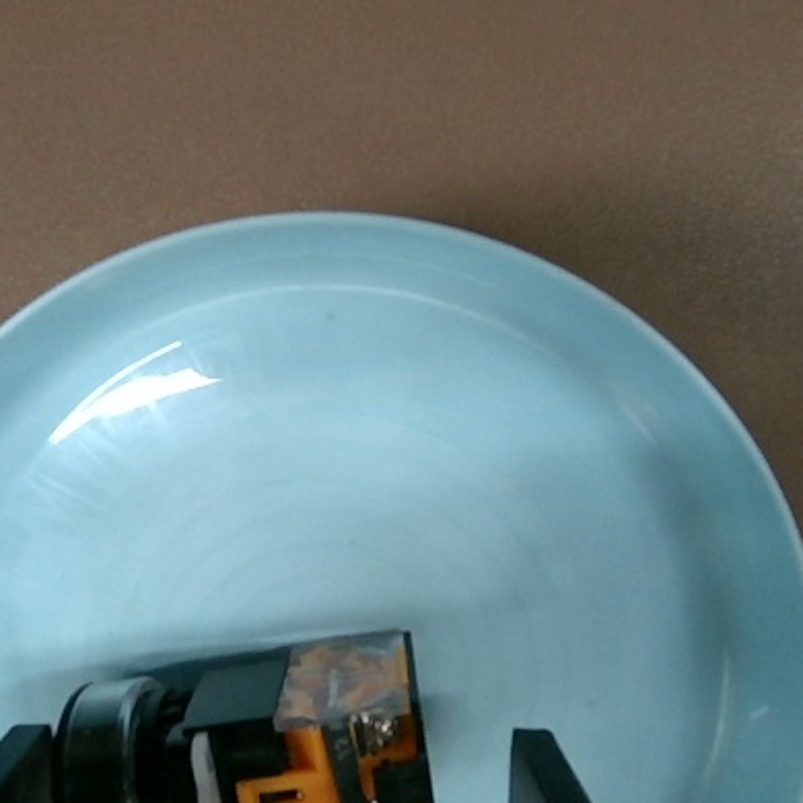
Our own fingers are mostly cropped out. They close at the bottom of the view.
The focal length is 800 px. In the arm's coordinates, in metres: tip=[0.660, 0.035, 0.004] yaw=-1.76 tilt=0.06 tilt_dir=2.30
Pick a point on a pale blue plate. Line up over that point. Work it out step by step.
Pale blue plate: pixel (344, 423)
Going straight down, the gripper lands at: (281, 773)
Error right in the image: about 0.015 m
Error up in the image: about 0.072 m
Image right, in the arm's axes = (cos(yaw), sin(yaw)) = (cos(-1.76), sin(-1.76)) = (-0.188, -0.982)
Image up, in the arm's axes = (-sin(yaw), cos(yaw)) = (0.982, -0.188)
Move = error right * image right + error up * image up = 0.015 * (-0.188, -0.982) + 0.072 * (0.982, -0.188) = (0.068, -0.028) m
Goal = tip + move = (0.660, 0.035) + (0.068, -0.028) = (0.728, 0.007) m
Distance to move = sqrt(0.068^2 + (-0.028)^2) = 0.074 m
Lined up already (within 0.02 m)? 0.074 >= 0.02, so no
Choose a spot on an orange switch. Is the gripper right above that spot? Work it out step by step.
Orange switch: pixel (305, 764)
Going straight down, the gripper lands at: (281, 773)
Error right in the image: about 0.007 m
Error up in the image: about 0.017 m
Image right, in the arm's axes = (cos(yaw), sin(yaw)) = (cos(-1.76), sin(-1.76)) = (-0.188, -0.982)
Image up, in the arm's axes = (-sin(yaw), cos(yaw)) = (0.982, -0.188)
Move = error right * image right + error up * image up = 0.007 * (-0.188, -0.982) + 0.017 * (0.982, -0.188) = (0.015, -0.010) m
Goal = tip + move = (0.660, 0.035) + (0.015, -0.010) = (0.675, 0.025) m
Distance to move = sqrt(0.015^2 + (-0.010)^2) = 0.018 m
Lined up (within 0.02 m)? 0.018 < 0.02, so yes
